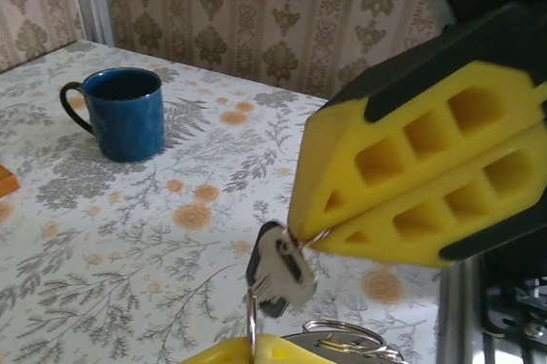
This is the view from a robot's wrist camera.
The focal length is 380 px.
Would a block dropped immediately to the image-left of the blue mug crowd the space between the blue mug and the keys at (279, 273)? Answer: no
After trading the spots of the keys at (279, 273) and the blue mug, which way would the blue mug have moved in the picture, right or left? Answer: right
